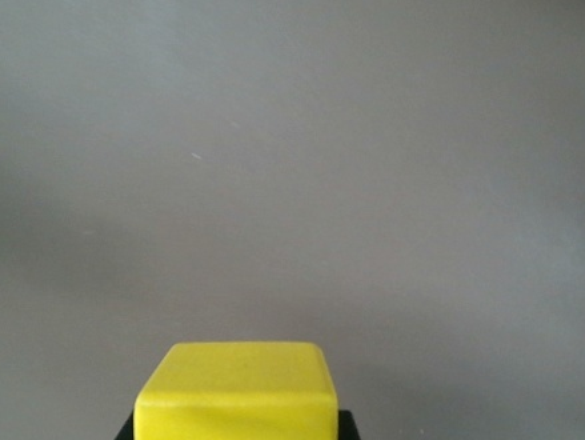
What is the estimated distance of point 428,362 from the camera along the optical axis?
0.361 m

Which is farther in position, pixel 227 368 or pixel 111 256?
pixel 111 256

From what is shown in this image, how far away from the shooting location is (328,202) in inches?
13.93

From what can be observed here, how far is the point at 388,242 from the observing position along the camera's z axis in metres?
0.355

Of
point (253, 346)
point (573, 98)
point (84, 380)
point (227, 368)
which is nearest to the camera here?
point (227, 368)

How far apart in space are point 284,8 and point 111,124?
0.140 m

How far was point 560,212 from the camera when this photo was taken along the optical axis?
35.0 centimetres

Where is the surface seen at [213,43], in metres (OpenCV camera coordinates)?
(-0.052, -0.117, 0.348)

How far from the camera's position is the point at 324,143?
351 mm

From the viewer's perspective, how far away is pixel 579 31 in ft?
1.117

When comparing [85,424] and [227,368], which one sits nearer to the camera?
[227,368]

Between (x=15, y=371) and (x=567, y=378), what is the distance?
0.400m

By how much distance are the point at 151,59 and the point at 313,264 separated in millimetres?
177

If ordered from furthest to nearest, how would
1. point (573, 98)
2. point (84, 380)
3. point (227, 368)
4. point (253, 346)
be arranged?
point (84, 380) > point (573, 98) > point (253, 346) > point (227, 368)

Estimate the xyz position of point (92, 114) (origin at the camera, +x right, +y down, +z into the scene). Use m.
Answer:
(-0.137, -0.072, 0.354)

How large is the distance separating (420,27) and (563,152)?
12.5 centimetres

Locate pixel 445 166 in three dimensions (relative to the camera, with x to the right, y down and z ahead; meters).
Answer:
(0.102, -0.036, 0.350)

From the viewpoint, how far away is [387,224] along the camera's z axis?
0.354 meters

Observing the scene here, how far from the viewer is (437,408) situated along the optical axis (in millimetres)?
363

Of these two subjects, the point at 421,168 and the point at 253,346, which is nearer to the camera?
the point at 253,346

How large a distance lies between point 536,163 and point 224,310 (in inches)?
9.20

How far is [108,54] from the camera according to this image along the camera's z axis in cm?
35.0

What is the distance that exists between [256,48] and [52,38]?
0.455 feet
